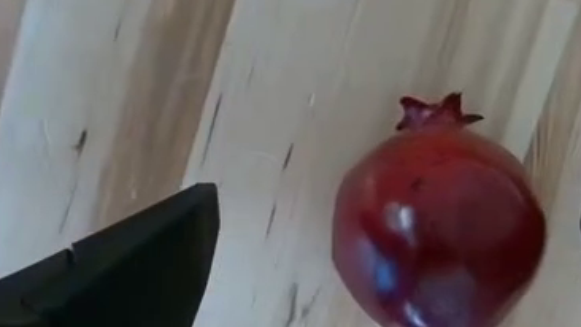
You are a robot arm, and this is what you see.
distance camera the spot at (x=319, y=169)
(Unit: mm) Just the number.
135
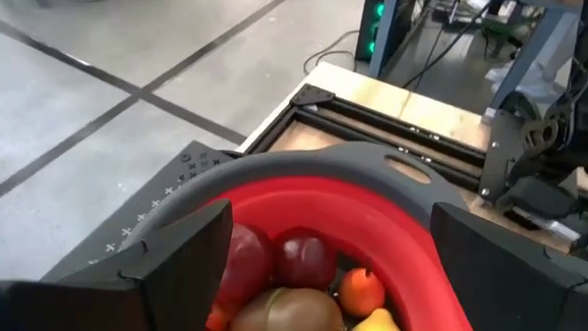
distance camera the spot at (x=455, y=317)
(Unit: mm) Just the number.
178
